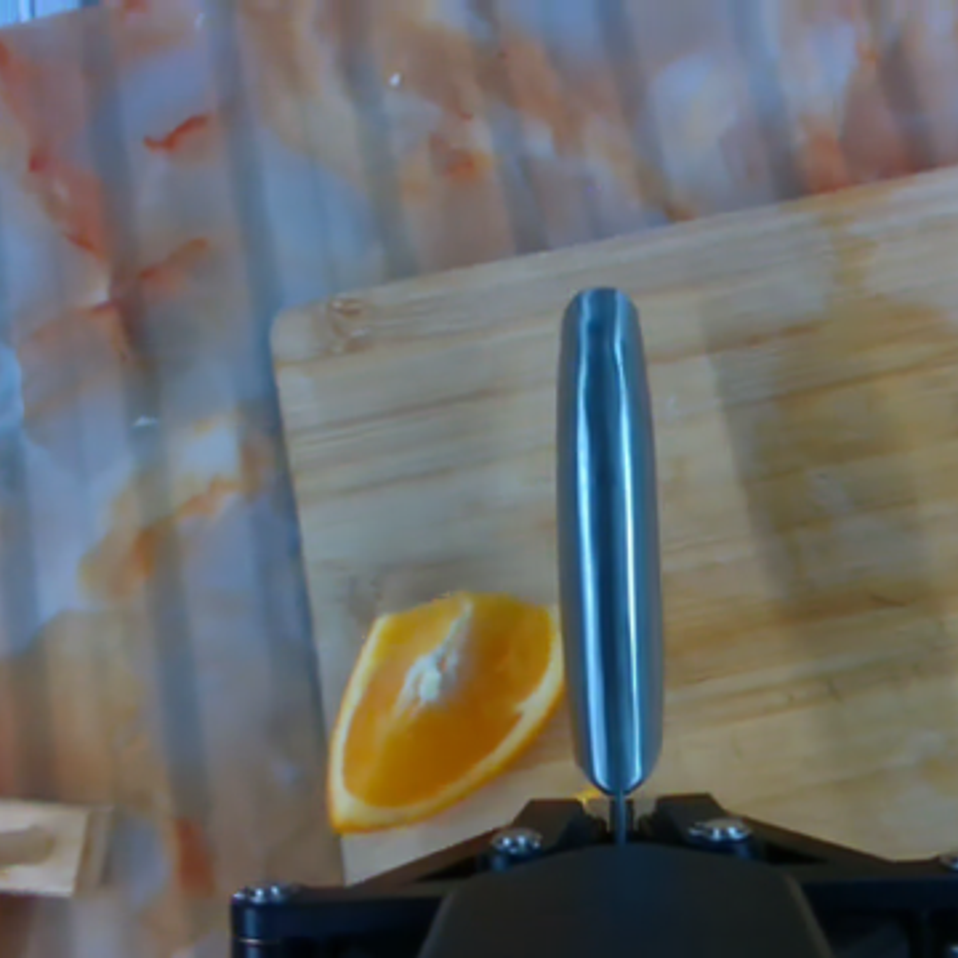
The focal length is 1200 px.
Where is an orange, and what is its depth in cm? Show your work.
Position in the image: (451, 695)
Edges: (339, 713), (549, 713)
Span in pixels = 549 − 339 = 210 px
Real span ≈ 5.1 cm
Distance from the camera = focal length × real span ÷ span in pixels = 1200 × 5.1 ÷ 210 = 29.1 cm
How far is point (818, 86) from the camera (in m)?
0.37
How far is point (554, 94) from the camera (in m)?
0.37
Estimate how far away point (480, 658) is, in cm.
28.7
